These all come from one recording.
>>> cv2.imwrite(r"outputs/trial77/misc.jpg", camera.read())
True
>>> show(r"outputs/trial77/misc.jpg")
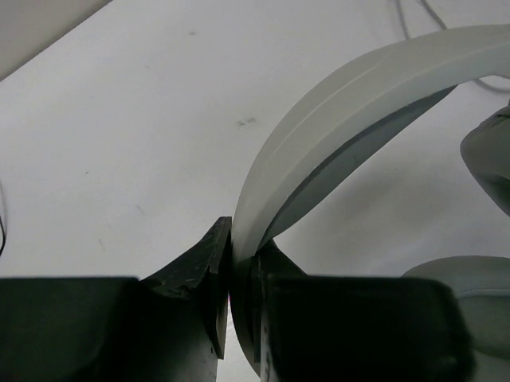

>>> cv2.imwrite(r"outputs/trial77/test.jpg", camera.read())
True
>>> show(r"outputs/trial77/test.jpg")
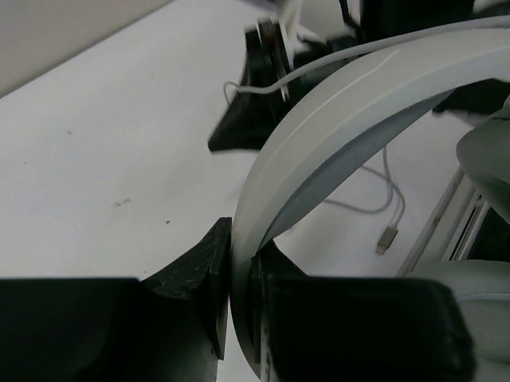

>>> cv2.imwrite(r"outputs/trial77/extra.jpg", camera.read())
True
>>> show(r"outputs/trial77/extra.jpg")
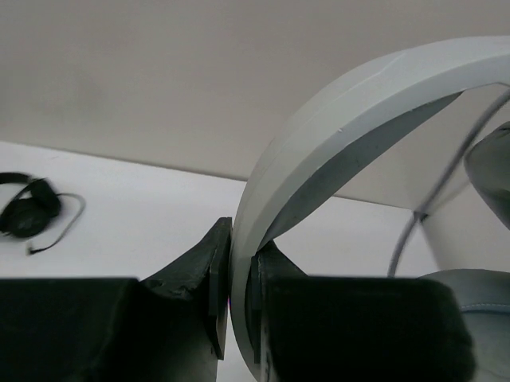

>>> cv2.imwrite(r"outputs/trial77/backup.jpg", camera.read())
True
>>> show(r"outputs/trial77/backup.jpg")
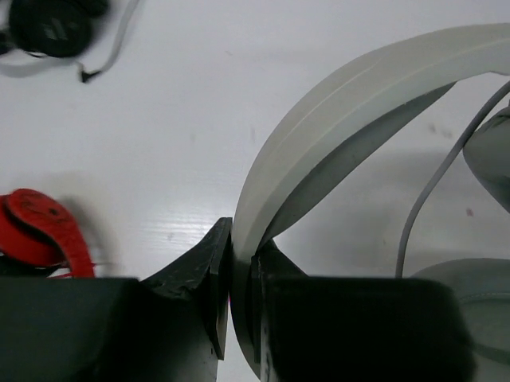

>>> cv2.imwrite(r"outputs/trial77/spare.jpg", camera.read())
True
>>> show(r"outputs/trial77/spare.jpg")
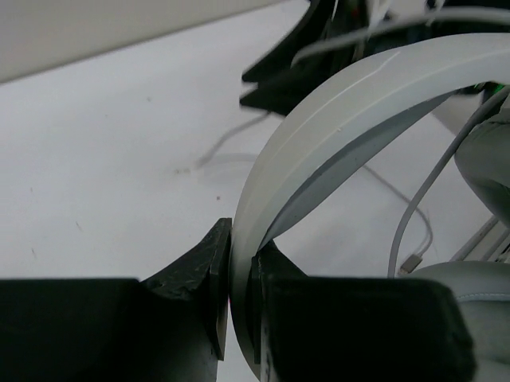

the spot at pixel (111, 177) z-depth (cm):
49.1
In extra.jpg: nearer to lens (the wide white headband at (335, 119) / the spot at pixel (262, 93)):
wide white headband at (335, 119)
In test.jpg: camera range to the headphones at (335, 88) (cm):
8.9
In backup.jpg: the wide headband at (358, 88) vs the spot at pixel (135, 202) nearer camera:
wide headband at (358, 88)
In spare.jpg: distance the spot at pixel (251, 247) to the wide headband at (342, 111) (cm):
5.0
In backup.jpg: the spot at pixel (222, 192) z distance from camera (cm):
31.3
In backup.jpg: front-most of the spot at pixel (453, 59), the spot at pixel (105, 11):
spot at pixel (453, 59)
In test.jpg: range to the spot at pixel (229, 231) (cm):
11.5
